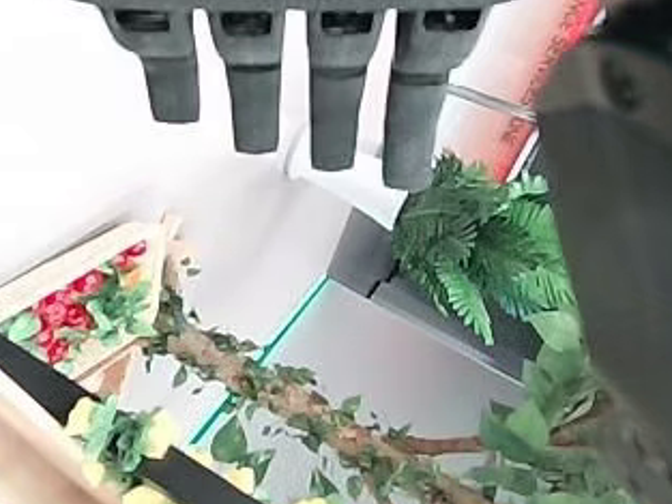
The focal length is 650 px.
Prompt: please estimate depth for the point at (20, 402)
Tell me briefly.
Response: Close to 453mm.

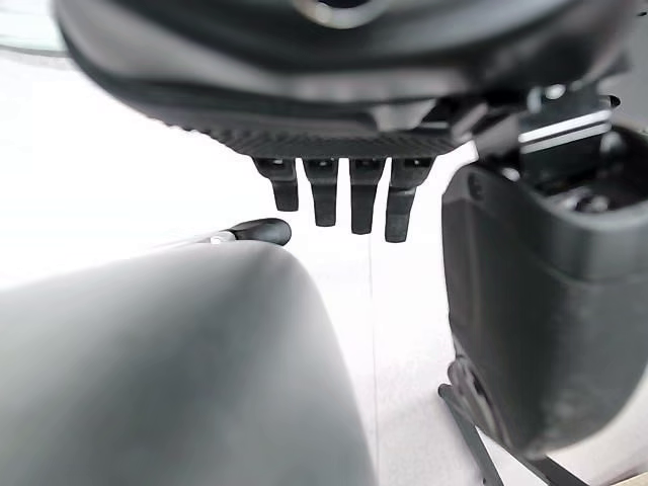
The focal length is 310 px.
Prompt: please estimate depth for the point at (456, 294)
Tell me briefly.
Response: Close to 65mm.

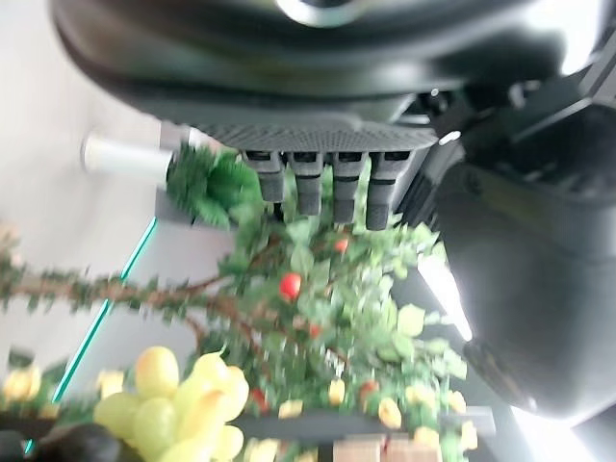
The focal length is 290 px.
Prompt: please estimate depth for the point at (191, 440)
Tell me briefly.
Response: Close to 157mm.

